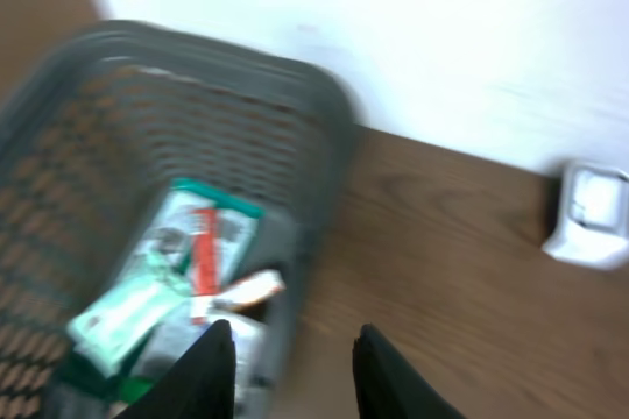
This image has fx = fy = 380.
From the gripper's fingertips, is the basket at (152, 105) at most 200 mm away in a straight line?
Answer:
no
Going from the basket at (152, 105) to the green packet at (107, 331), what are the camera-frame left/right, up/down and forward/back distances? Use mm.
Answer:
left: 62, down: 265, forward: 20
